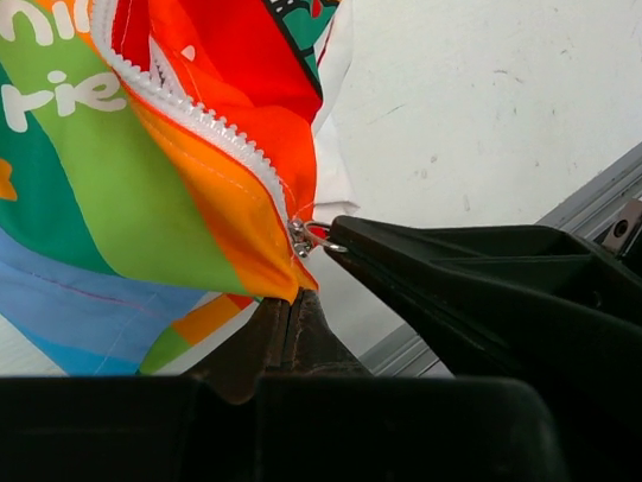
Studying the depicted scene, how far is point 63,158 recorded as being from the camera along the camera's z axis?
7.80 inches

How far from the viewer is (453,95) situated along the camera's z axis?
0.374 metres

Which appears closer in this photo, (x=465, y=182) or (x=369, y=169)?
(x=369, y=169)

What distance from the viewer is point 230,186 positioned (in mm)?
126

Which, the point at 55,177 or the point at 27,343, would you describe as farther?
the point at 27,343

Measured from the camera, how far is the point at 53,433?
32mm

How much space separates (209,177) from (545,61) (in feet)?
1.315

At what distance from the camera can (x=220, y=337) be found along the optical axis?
30.2cm

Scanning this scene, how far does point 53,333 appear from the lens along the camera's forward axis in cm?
23.6

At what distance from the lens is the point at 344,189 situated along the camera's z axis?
0.334m

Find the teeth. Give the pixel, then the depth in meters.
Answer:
[196, 118], 0.122 meters

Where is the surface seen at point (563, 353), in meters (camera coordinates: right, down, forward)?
(0.054, 0.025, 0.104)

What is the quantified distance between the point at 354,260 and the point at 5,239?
0.558ft

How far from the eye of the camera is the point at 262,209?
0.425ft

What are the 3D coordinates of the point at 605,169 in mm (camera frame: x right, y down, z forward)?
(294, -74, 484)

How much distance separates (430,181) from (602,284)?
248mm

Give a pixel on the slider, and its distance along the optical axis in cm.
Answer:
[303, 239], 15.3 cm

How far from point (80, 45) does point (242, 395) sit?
20.5cm

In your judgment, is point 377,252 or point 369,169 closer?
point 377,252
